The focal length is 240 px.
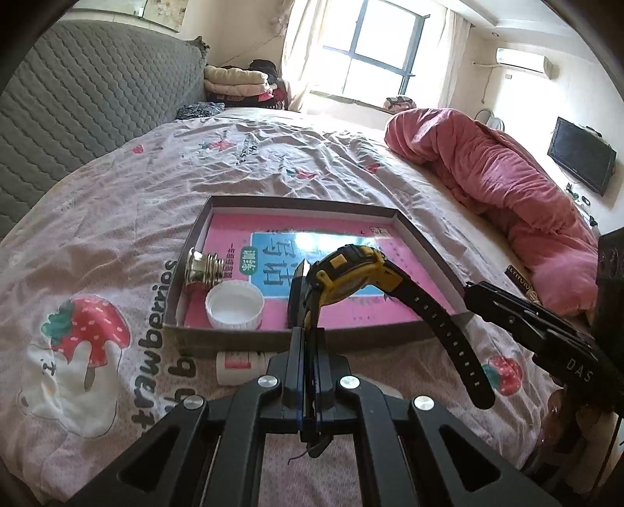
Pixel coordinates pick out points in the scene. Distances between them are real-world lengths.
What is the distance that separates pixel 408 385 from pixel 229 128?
85.6cm

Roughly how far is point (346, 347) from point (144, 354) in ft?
0.556

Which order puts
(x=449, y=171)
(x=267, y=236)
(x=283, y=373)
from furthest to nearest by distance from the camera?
(x=449, y=171)
(x=267, y=236)
(x=283, y=373)

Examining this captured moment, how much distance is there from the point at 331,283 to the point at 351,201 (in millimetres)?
375

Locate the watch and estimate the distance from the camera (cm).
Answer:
(346, 277), 11.3 cm

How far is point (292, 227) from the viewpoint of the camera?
32.7cm

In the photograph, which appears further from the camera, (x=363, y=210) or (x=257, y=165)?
(x=257, y=165)

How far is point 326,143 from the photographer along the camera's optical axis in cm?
73.7

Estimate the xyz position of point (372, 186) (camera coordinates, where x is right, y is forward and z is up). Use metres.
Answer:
(0.152, 0.544, 0.211)

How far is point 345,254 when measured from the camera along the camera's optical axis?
0.115 metres

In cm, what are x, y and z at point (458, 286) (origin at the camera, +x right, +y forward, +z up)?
(17.9, 24.9, -1.6)

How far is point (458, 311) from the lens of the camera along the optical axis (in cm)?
24.2

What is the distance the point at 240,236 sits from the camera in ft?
0.955

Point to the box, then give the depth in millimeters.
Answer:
(424, 242), 313 millimeters

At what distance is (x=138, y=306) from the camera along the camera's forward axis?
0.185 m

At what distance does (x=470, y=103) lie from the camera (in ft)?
6.611

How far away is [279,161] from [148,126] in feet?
2.472

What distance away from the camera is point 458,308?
0.243 meters

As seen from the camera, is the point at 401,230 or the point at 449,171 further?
the point at 449,171
